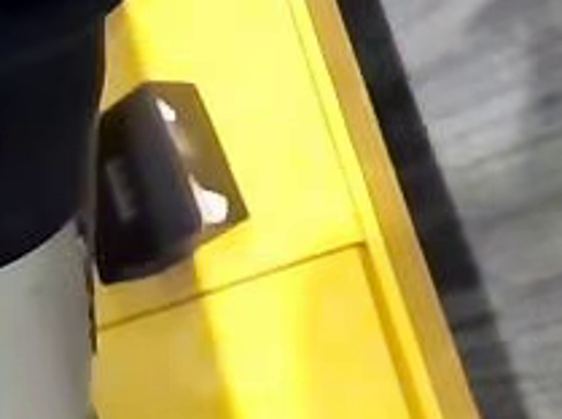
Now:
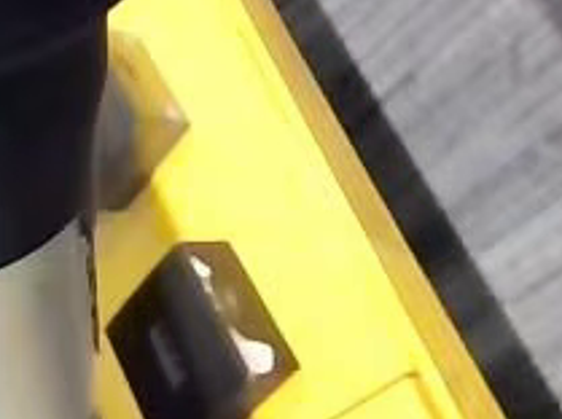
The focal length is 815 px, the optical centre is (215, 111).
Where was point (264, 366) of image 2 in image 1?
[217, 216]
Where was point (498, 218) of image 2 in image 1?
[459, 92]
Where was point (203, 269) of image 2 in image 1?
[168, 113]
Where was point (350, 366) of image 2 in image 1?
[302, 227]
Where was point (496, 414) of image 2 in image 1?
[428, 288]
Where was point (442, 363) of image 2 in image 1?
[389, 238]
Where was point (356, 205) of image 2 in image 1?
[335, 70]
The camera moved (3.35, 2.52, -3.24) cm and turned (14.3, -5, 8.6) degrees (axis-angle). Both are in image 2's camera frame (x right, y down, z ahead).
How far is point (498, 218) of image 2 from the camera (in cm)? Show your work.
Match in image 1: (459, 92)
Lens distortion: small
Without the rotation = (459, 92) rotated by (-14.3, 5, -8.6) degrees = (555, 256)
Parallax in x = 555 - 498 = 57 px
Pixels from centre = 555 - 215 = 340 px
Depth = (focal length * move right - pixels from centre * move ahead) / parallax = (815 * 3.35 - 340 * (-3.24)) / 57 = (2730.25 - (-1101.6)) / 57 = 3831.85 / 57 = 67.2 cm
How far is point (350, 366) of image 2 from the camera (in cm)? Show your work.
Match in image 1: (302, 227)
Lens distortion: small
Without the rotation = (302, 227) rotated by (-14.3, 5, -8.6) degrees = (418, 428)
Parallax in x = 418 - 350 = 68 px
Pixels from centre = 418 - 215 = 203 px
Depth = (focal length * move right - pixels from centre * move ahead) / parallax = (815 * 3.35 - 203 * (-3.24)) / 68 = (2730.25 - (-657.72)) / 68 = 3387.97 / 68 = 49.8 cm
